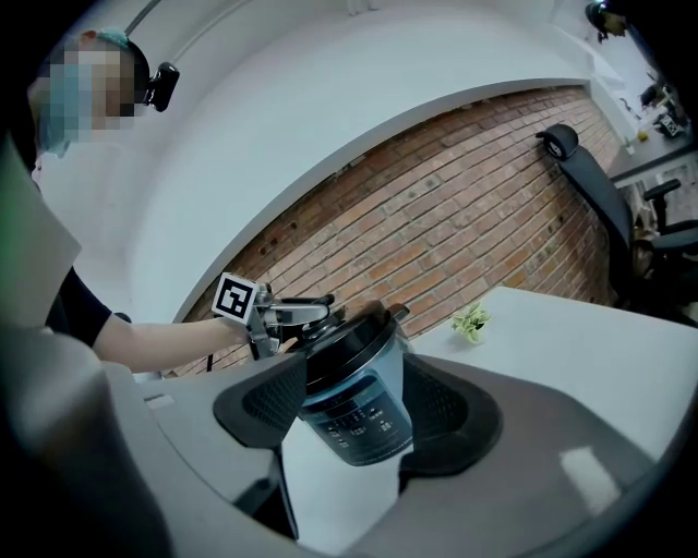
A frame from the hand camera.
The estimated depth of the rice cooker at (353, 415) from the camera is 16.3 centimeters.
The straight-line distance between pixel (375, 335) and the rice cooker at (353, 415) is 10.8 centimeters.
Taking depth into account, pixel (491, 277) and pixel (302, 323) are 63.4 centimeters apart.
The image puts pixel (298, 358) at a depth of 9.0 centimeters.
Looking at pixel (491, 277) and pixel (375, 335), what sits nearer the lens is pixel (375, 335).
